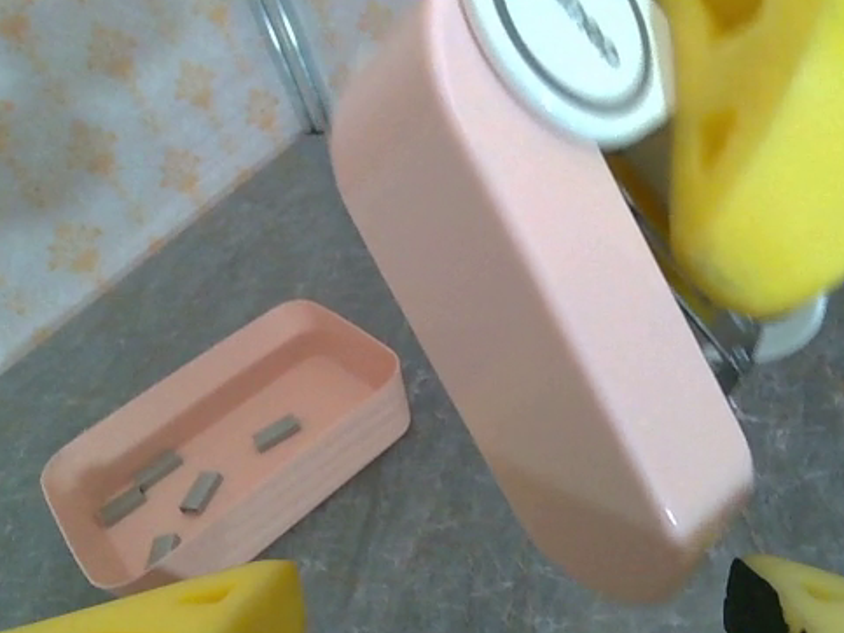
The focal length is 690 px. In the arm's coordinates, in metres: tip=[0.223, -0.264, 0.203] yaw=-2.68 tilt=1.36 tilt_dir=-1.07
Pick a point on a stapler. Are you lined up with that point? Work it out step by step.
Stapler: at (525, 320)
Spot straight below the gripper: (507, 593)
Offset right in the picture ~ 0.011 m
Offset up in the picture ~ -0.002 m
Picture right, in the arm's axes = (cos(yaw), sin(yaw)) = (cos(-2.68), sin(-2.68)) = (-0.895, -0.445)
Picture up, in the arm's axes = (-sin(yaw), cos(yaw)) = (0.445, -0.895)
Move = offset right * picture right + offset up * picture up = 0.011 * (-0.895, -0.445) + (-0.002) * (0.445, -0.895) = (-0.011, -0.003) m
Target = tip + move = (0.223, -0.264) + (-0.011, -0.003) = (0.212, -0.267) m
Length of the move = sqrt((-0.011)**2 + (-0.003)**2) = 0.011 m
Lined up (within 0.02 m)? 0.011 < 0.02, so yes
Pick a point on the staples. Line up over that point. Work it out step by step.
Staples: at (201, 492)
Spot straight below the gripper: (507, 593)
Offset right in the picture ~ -0.216 m
Offset up in the picture ~ 0.196 m
Picture right, in the arm's axes = (cos(yaw), sin(yaw)) = (cos(-2.68), sin(-2.68)) = (-0.895, -0.445)
Picture up, in the arm's axes = (-sin(yaw), cos(yaw)) = (0.445, -0.895)
Move = offset right * picture right + offset up * picture up = -0.216 * (-0.895, -0.445) + 0.196 * (0.445, -0.895) = (0.281, -0.079) m
Target = tip + move = (0.223, -0.264) + (0.281, -0.079) = (0.504, -0.343) m
Length of the move = sqrt(0.281**2 + (-0.079)**2) = 0.292 m
Lined up before moving (within 0.02 m)? 0.292 >= 0.02, so no
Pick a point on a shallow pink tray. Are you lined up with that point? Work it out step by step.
Shallow pink tray: at (324, 460)
Spot straight below the gripper: (507, 593)
Offset right in the picture ~ -0.131 m
Offset up in the picture ~ 0.185 m
Picture right, in the arm's axes = (cos(yaw), sin(yaw)) = (cos(-2.68), sin(-2.68)) = (-0.895, -0.445)
Picture up, in the arm's axes = (-sin(yaw), cos(yaw)) = (0.445, -0.895)
Move = offset right * picture right + offset up * picture up = -0.131 * (-0.895, -0.445) + 0.185 * (0.445, -0.895) = (0.200, -0.107) m
Target = tip + move = (0.223, -0.264) + (0.200, -0.107) = (0.423, -0.371) m
Length of the move = sqrt(0.200**2 + (-0.107)**2) = 0.227 m
Lined up (within 0.02 m)? 0.227 >= 0.02, so no
